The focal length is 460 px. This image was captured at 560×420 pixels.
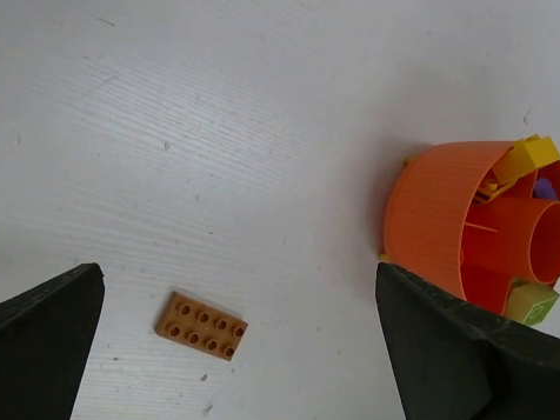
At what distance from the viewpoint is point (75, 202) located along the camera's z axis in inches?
10.96

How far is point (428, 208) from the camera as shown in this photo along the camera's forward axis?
360 mm

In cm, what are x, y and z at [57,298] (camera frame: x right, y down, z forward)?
(-5.7, 2.2, 11.3)

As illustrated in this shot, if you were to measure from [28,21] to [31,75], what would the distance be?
0.030 metres

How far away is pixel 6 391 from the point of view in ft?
0.293

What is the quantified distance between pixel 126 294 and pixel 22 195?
3.56 inches

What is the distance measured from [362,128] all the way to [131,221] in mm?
208

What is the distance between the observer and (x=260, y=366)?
368 mm

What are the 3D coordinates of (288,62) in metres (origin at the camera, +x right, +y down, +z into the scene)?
(0.006, -0.110, 0.349)

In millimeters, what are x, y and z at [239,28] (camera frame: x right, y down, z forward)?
(-29, -127, 324)

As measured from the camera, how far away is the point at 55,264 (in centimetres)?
27.6

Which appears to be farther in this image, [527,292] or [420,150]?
[420,150]

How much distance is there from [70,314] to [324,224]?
280mm

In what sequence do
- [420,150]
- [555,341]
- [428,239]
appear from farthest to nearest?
[420,150] > [428,239] > [555,341]

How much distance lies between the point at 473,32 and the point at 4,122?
41.5 centimetres

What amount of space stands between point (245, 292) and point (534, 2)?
43.3cm

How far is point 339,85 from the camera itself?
0.377m

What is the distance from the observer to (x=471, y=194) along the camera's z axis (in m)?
0.334

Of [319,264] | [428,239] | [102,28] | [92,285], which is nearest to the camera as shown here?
[92,285]

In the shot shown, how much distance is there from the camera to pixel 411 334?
118mm

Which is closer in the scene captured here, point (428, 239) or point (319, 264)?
point (428, 239)

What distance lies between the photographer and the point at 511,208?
1.164ft

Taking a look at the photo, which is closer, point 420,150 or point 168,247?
point 168,247
